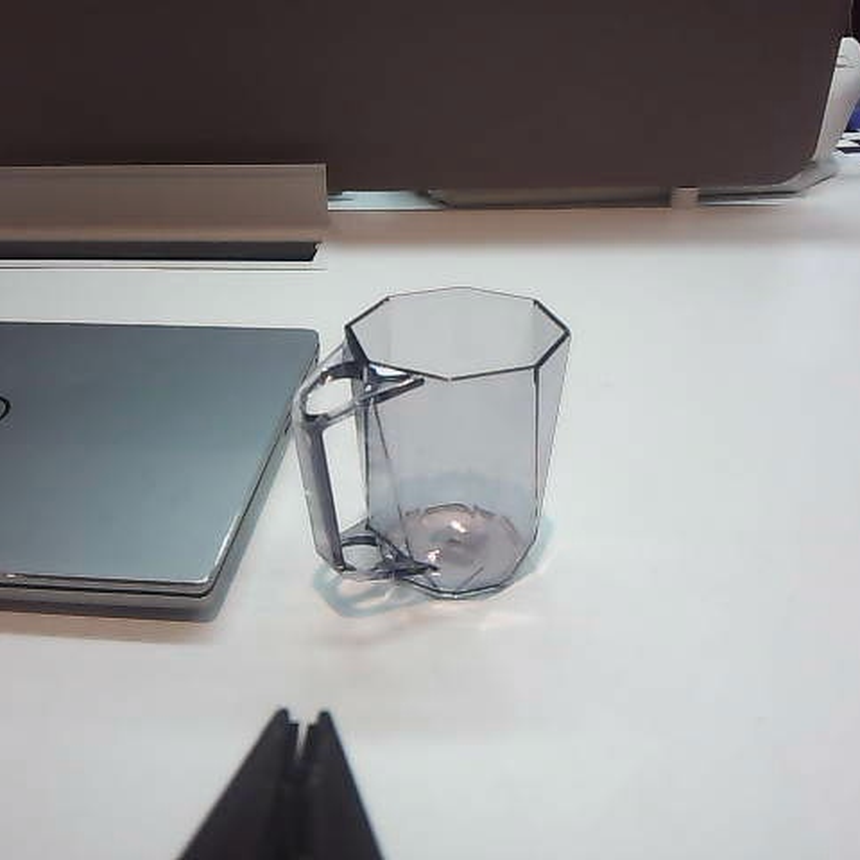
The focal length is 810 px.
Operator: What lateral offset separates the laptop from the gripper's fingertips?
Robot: 14 cm to the left
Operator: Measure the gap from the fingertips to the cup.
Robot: 21 cm
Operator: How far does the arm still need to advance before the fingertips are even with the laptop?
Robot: 25 cm
